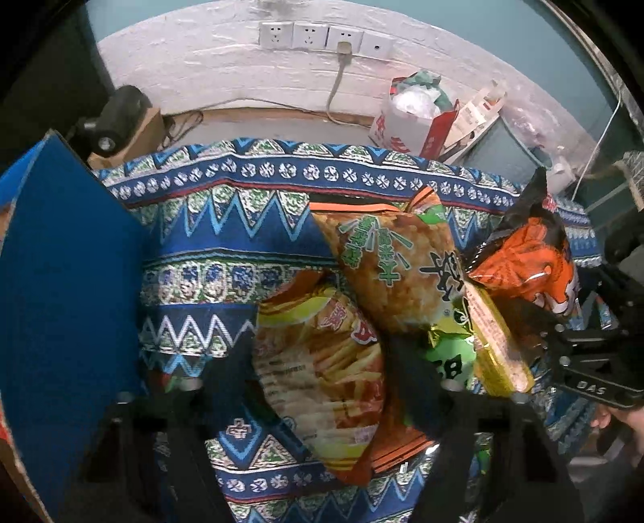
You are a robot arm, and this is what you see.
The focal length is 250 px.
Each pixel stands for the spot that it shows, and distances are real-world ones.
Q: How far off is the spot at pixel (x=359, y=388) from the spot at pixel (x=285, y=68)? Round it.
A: Around 73 cm.
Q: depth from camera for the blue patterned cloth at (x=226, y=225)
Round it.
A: Around 14 cm.
